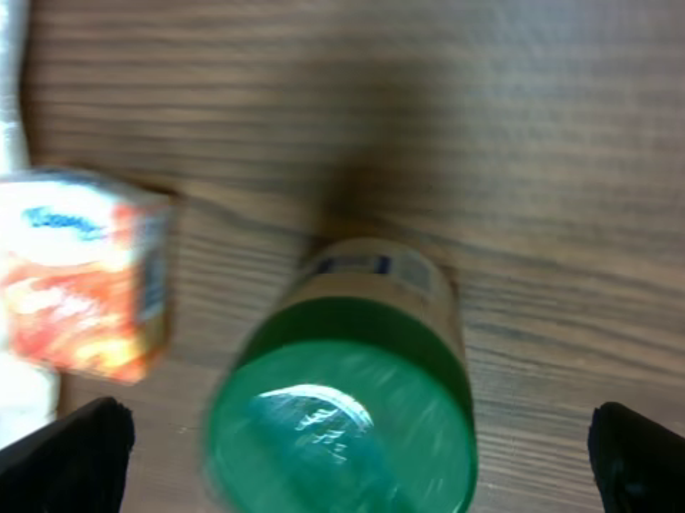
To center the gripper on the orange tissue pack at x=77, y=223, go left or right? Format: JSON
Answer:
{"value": "left"}
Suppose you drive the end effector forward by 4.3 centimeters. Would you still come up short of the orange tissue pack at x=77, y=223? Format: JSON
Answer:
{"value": true}
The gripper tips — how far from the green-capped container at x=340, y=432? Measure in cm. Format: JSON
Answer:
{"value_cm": 0.8}
